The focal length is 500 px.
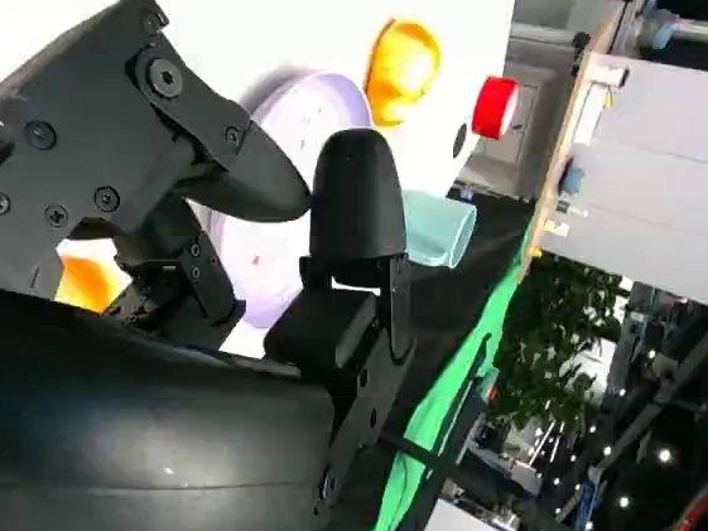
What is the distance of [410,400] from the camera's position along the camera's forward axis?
81.4 cm

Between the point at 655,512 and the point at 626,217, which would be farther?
the point at 655,512

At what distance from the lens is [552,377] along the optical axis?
3751mm

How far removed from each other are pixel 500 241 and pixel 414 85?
2.440 ft

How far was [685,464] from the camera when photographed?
4202mm

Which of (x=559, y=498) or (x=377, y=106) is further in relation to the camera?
(x=559, y=498)

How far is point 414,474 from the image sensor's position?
0.86m

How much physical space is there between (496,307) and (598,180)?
5.132ft

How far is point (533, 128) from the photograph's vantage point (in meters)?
2.14

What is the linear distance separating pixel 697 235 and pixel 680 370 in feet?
8.17

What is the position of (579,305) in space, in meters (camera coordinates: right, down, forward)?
(1.666, 0.300, 3.669)

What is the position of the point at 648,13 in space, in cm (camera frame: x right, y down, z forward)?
(134.2, -115.5, 230.6)

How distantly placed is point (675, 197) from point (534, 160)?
2.330 ft

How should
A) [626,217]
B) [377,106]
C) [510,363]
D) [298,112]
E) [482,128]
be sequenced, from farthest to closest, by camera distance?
[510,363]
[626,217]
[482,128]
[377,106]
[298,112]

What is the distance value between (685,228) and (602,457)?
298.9 cm

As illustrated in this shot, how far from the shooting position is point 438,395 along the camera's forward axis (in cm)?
85.1

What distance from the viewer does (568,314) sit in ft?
12.14

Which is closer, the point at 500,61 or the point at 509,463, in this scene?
the point at 500,61

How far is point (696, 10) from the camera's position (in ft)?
8.05

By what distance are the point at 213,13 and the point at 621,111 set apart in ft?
7.57

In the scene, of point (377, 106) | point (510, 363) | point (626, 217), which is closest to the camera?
point (377, 106)

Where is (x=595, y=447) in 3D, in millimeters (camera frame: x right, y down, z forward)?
(2182, 1650, 4446)

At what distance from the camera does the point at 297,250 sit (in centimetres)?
41.0
